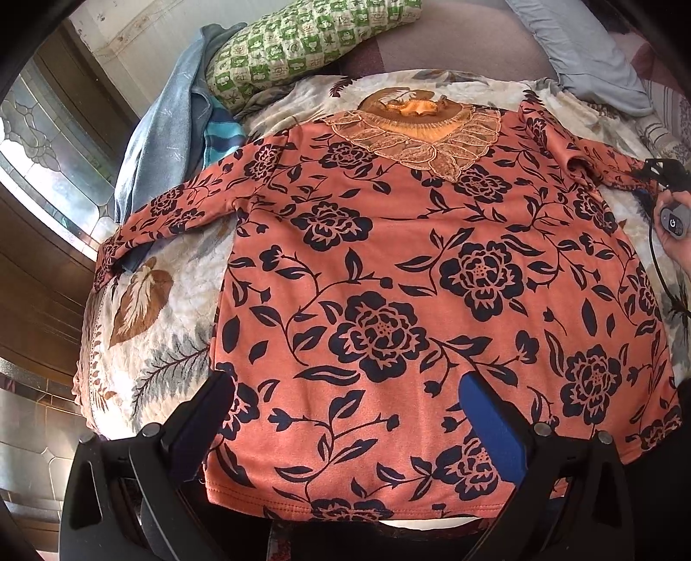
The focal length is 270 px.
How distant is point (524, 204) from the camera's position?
22.6 centimetres

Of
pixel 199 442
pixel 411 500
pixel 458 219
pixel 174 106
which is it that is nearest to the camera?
pixel 199 442

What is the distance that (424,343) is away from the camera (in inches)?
7.51

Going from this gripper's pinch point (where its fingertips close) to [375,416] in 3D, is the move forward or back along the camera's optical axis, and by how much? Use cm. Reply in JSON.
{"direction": "forward", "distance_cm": 4.6}

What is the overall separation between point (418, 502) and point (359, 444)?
7.2 centimetres

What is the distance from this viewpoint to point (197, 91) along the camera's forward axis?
33.6 centimetres

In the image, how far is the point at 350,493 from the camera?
0.163 m

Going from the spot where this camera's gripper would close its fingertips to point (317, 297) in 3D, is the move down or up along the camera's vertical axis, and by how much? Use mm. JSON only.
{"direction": "up", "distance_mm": 34}

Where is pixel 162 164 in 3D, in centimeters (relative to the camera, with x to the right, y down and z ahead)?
(-35.1, -25.6, 37.4)

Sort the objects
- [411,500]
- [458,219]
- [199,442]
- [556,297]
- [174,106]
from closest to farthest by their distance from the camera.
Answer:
[199,442], [411,500], [556,297], [458,219], [174,106]

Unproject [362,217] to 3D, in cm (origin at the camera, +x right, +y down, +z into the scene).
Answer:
(1.7, -7.7, 24.7)

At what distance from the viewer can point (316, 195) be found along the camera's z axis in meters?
0.287

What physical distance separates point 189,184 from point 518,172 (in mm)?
498

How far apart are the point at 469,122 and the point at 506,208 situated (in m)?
0.188

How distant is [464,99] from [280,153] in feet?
1.146

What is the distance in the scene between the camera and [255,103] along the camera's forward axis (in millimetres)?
441

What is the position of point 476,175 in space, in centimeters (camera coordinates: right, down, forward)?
(15.5, -14.2, 25.9)

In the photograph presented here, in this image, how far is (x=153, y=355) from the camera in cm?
24.7

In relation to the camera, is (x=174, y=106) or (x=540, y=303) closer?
(x=540, y=303)

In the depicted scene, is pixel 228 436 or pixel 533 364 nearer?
pixel 533 364

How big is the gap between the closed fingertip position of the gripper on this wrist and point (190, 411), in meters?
0.077

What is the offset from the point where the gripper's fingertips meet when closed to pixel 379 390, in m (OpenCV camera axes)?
(0.026, 0.033, 0.052)

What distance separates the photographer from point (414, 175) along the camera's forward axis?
0.276m

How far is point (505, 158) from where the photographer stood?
0.264 m

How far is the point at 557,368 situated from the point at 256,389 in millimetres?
248

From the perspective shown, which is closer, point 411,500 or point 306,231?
point 411,500

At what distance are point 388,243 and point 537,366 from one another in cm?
16.7
